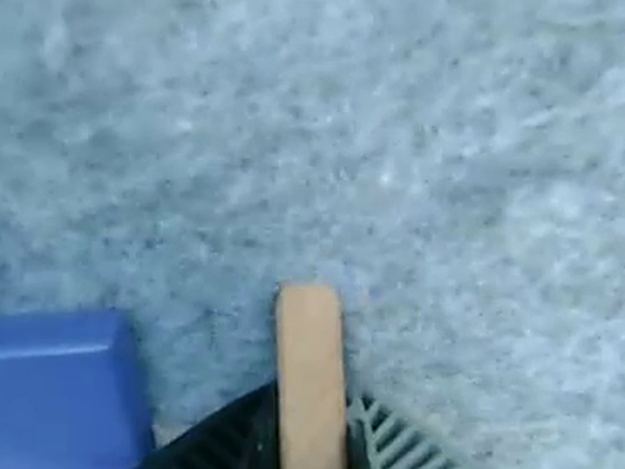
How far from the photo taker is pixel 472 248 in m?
0.111

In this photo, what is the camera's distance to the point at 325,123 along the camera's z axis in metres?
0.102

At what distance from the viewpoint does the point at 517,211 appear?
0.355 ft

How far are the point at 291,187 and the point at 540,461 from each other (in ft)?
0.222

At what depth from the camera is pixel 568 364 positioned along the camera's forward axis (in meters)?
0.122

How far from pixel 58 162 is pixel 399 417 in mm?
59

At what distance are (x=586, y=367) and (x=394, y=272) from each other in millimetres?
36

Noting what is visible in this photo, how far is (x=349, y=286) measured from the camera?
0.115 metres

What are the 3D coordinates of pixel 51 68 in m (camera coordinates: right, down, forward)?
(-0.032, -0.020, 0.097)

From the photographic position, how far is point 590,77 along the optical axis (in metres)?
0.099

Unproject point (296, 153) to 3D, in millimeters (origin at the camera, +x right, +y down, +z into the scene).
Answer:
(-2, -11, 104)

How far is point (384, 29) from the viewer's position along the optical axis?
96 millimetres

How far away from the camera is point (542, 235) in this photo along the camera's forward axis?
0.362 ft

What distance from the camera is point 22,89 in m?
0.098

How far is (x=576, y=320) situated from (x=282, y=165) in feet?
0.169

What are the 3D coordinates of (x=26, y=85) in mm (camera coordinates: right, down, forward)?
(-36, -18, 98)

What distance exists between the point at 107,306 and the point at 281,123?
0.133 ft

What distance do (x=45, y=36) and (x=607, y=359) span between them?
3.69 inches
